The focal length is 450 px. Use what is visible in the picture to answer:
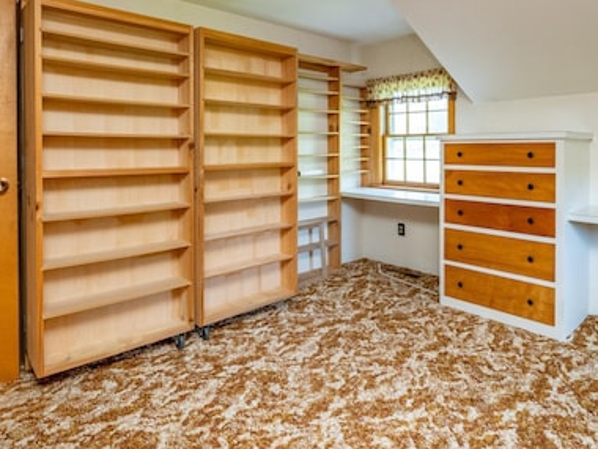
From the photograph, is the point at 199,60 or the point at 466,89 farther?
the point at 466,89

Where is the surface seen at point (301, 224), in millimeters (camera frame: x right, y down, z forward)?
(24, -8, 3960)

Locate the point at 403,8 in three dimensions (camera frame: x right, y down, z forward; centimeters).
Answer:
(72, -148, 295)

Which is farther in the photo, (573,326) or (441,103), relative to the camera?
(441,103)

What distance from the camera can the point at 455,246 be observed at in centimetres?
329

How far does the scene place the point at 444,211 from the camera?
334cm

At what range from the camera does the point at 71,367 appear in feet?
8.07

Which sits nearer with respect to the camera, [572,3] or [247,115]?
[572,3]

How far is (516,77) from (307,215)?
2116mm

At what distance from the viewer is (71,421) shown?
210 cm

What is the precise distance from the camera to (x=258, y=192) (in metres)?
3.23

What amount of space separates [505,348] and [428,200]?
135 centimetres

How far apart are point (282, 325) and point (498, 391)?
1.42m

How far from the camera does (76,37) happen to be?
2344 millimetres

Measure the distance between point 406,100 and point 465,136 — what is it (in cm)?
117

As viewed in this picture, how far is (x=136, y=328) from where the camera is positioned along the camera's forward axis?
2.88 metres

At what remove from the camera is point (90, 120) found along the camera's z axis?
102 inches

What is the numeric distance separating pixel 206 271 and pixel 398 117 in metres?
2.57

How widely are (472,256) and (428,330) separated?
25.3 inches

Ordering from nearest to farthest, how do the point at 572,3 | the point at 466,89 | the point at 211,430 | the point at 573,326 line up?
the point at 211,430
the point at 572,3
the point at 573,326
the point at 466,89

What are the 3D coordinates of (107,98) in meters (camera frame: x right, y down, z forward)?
(-1.07, -0.71, 2.51)

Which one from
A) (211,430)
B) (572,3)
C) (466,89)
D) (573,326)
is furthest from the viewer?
(466,89)

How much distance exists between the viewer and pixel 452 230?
10.8ft
